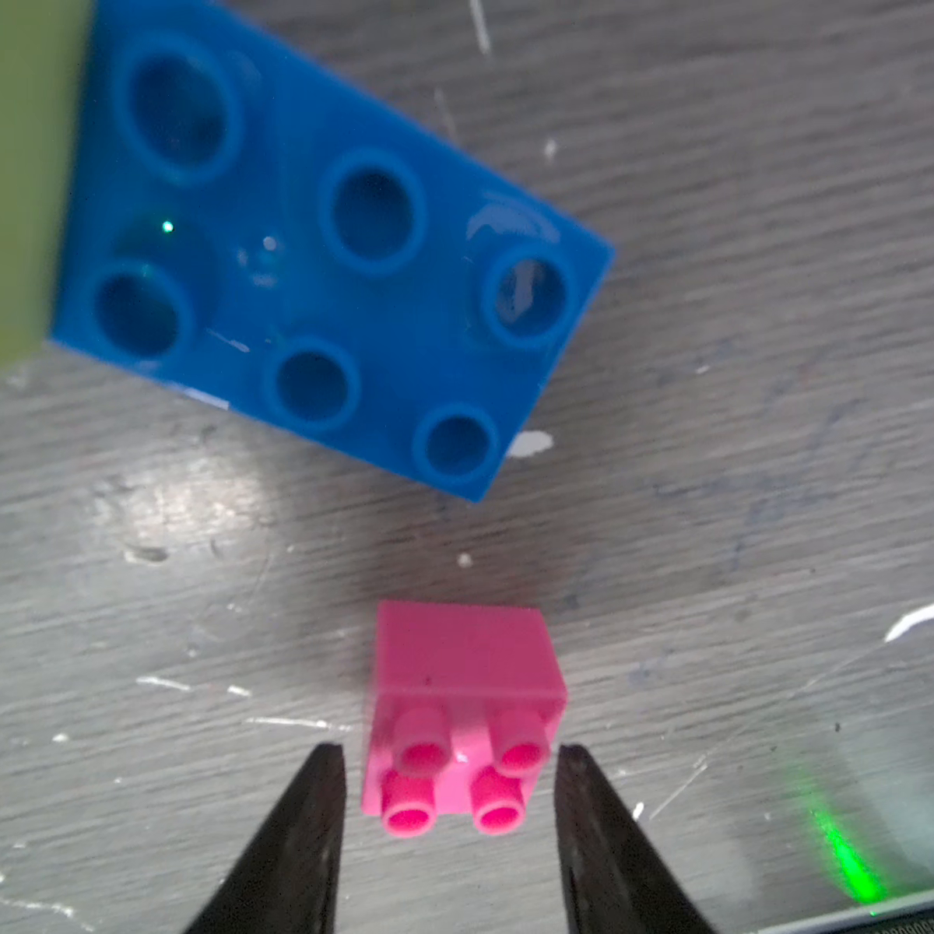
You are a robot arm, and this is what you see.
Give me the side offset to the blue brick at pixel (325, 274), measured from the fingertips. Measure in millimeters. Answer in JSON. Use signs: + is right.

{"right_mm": -13}

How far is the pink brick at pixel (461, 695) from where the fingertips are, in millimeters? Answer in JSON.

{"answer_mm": 21}

